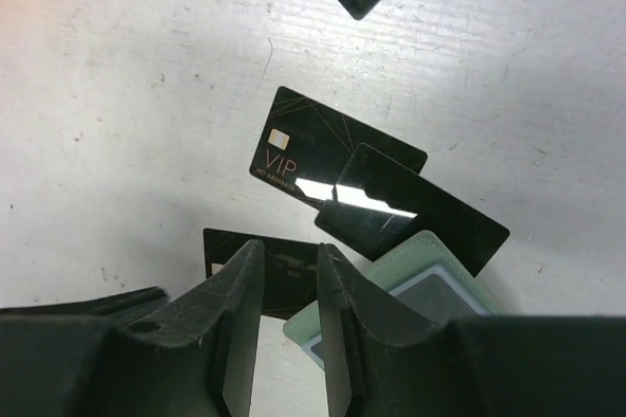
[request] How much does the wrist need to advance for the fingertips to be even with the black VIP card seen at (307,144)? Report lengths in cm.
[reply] 8.4 cm
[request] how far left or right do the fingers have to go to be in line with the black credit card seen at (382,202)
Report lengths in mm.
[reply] 47 mm right
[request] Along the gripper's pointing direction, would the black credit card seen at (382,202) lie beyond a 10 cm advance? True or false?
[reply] false
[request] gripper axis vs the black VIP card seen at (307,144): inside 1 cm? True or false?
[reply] false
